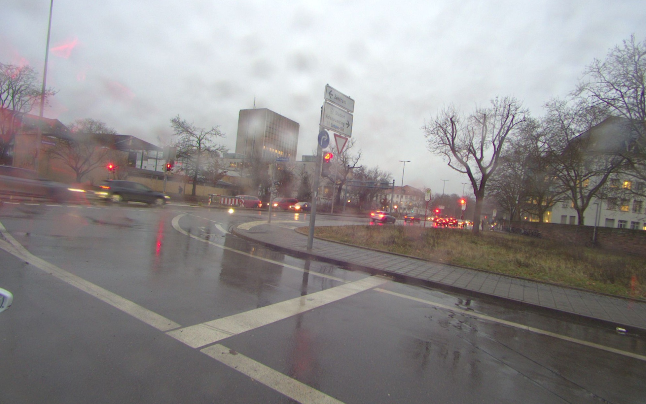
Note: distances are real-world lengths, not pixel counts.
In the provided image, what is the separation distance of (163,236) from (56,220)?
3781mm

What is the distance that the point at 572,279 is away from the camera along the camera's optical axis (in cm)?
981

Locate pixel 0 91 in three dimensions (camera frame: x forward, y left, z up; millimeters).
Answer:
(11960, 11685, 4150)

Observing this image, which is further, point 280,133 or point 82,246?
point 280,133

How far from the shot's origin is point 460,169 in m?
26.5

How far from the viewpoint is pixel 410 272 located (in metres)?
8.94

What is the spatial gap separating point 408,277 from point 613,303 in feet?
15.6

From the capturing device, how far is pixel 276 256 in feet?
32.1

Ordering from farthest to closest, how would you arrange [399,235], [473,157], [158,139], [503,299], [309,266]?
1. [158,139]
2. [473,157]
3. [399,235]
4. [309,266]
5. [503,299]

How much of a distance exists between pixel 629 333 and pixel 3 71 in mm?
19482

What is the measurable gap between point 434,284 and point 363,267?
1930 millimetres

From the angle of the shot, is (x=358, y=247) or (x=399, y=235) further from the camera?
(x=399, y=235)

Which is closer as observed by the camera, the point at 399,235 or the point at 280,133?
the point at 280,133

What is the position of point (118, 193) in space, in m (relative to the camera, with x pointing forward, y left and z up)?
(20.62, 12.76, 1.04)

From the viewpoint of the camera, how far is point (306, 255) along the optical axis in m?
10.2

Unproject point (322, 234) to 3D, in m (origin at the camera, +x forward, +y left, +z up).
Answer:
(14.83, 0.08, -1.00)

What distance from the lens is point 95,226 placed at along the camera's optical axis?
10.8 metres

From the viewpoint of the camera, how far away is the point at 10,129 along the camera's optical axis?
397 inches

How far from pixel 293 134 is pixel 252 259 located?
14.6 feet

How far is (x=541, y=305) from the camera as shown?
23.0ft

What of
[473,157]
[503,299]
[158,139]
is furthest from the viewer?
[158,139]

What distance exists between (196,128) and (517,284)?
55.6 m

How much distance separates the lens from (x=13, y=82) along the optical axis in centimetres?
1219
